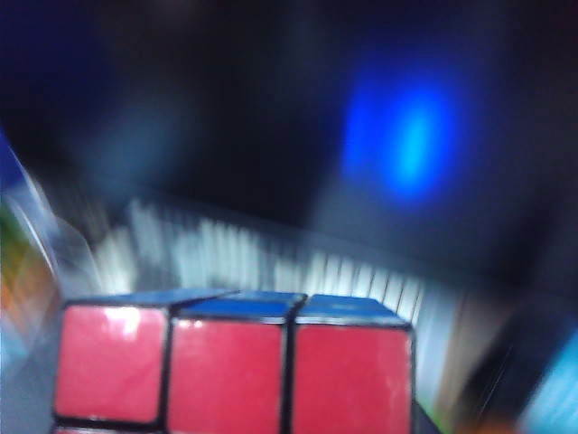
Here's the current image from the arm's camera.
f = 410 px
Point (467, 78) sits 25.6 cm from the camera.
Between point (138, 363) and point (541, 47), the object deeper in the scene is point (541, 47).
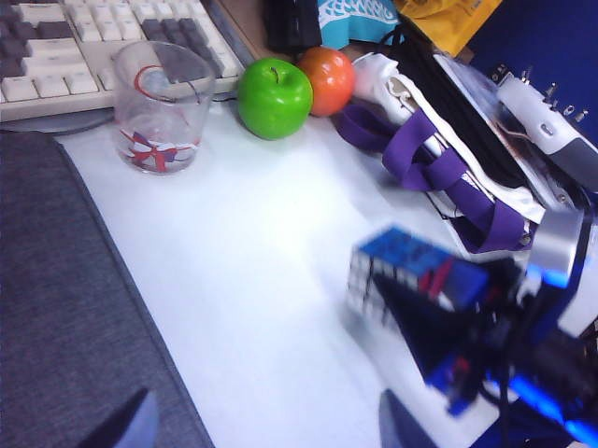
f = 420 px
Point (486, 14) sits 60.4 cm from the camera.
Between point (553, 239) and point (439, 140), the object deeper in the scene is point (439, 140).
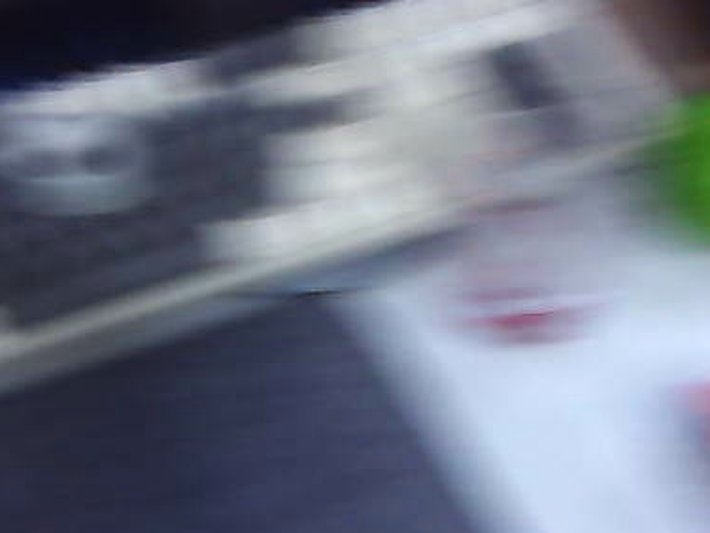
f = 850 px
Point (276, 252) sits 40.9 cm from the camera.
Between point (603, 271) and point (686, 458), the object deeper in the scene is point (603, 271).
